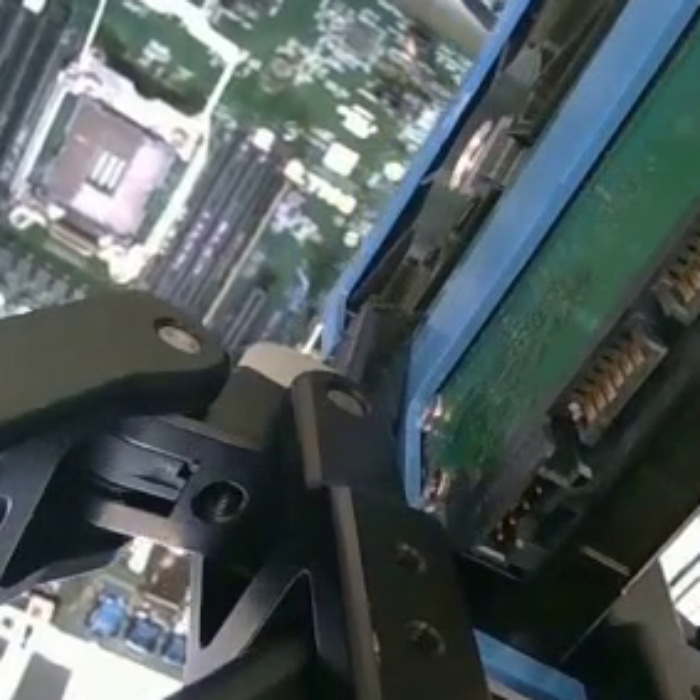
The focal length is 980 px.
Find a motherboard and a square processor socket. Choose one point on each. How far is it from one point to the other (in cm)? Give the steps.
Motherboard: pixel (169, 105), depth ≈ 47.6 cm
Square processor socket: pixel (110, 166), depth ≈ 49.2 cm
Offset in the image plane ≈ 4.3 cm
Depth offset = 49.2 − 47.6 = 1.6 cm
Total distance = √(offset in the image plane² + depth offset²) = √(4.3² + 1.6²) = 4.6 cm
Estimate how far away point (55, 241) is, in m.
0.51
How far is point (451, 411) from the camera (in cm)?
12.4
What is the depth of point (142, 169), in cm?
49.2
